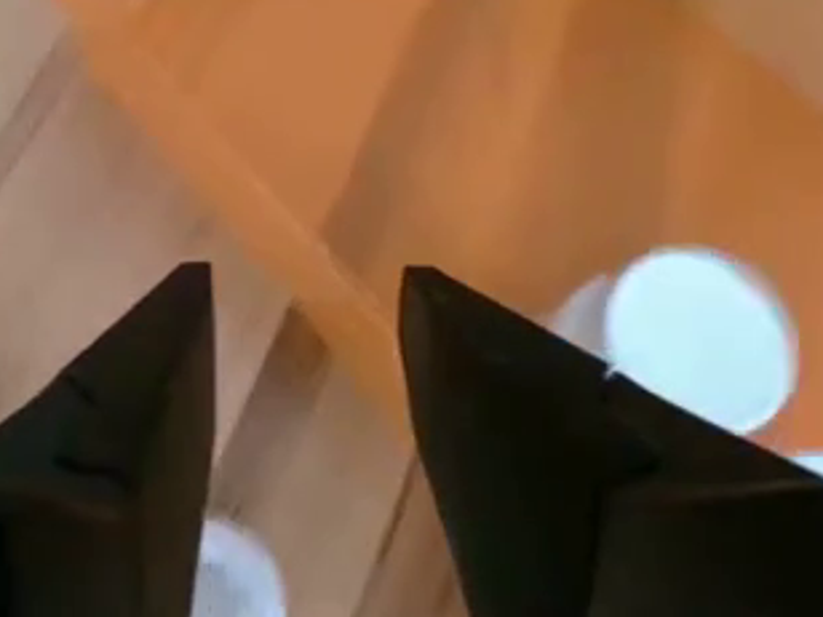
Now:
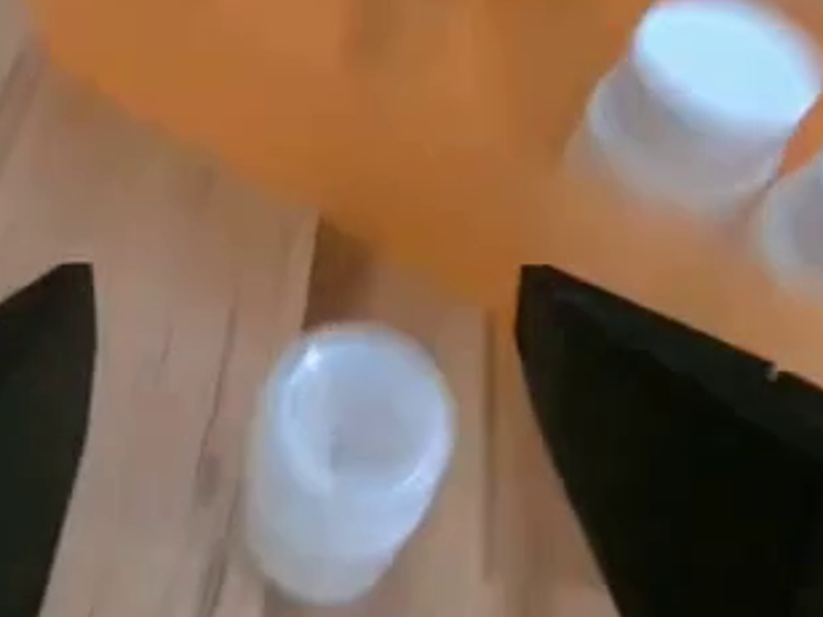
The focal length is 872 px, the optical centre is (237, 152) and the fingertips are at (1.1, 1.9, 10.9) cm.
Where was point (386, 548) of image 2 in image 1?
out of view
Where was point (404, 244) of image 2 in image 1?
[357, 356]
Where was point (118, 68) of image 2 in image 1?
[135, 104]
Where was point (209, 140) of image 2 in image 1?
[209, 192]
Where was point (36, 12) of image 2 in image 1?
[70, 24]
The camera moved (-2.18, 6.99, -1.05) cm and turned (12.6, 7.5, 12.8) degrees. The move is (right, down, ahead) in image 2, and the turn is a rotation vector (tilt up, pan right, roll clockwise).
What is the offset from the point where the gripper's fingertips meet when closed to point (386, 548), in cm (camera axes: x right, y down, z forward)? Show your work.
Match in image 1: out of view, so can't triangulate
Depth ≈ 14.7 cm
Right of the camera = (x − centre x) × depth / focal length = (386 − 237) × 14.7 / 872 = 2.5 cm
Down from the camera = (y − centre y) × depth / focal length = (548 − 152) × 14.7 / 872 = 6.7 cm
Offset = (right, down, depth) − fingertips = (2.5, 6.7, 14.7) − (1.1, 1.9, 10.9) = (1.4, 4.8, 3.8) cm
Would the fingertips close on that exact spot? no
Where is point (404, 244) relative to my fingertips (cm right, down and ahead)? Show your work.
Match in image 1: (357, 356)
Lens distortion: small
Without the rotation = (357, 356) rotated by (-12.6, -7.5, -12.8) degrees = (314, 545)
Parallax in y = 545 − 244 = 301 px
Pixels from centre = 545 − 152 = 393 px
Depth = (focal length × move down − pixels from centre × move ahead) / parallax = (872 × 6.99 − 393 × (-1.05)) / 301 = (6095.28 − (-412.65)) / 301 = 6507.93 / 301 = 21.6 cm
Right of the camera = (x − centre x) × depth / focal length = (404 − 237) × 21.6 / 872 = 4.1 cm
Down from the camera = (y − centre y) × depth / focal length = (244 − 152) × 21.6 / 872 = 2.3 cm
Offset = (right, down, depth) − fingertips = (4.1, 2.3, 21.6) − (1.1, 1.9, 10.9) = (3.0, 0.4, 10.7) cm
Would the fingertips close on that exact spot? no
